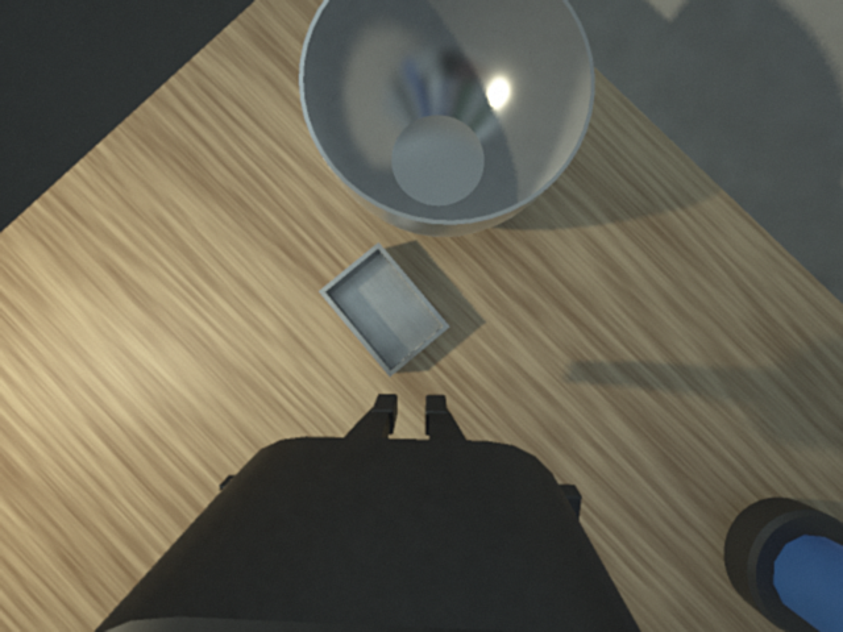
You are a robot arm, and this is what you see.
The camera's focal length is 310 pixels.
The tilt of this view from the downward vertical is 3 deg.
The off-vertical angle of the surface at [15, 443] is 90 deg.
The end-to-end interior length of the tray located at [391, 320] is 75 millimetres.
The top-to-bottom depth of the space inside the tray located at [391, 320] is 15 millimetres.
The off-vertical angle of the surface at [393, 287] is 90 deg.
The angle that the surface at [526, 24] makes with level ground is 80 deg.
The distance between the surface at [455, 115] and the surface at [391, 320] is 173 millimetres.
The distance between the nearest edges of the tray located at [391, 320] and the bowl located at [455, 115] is 21 millimetres.
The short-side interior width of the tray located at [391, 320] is 51 millimetres.
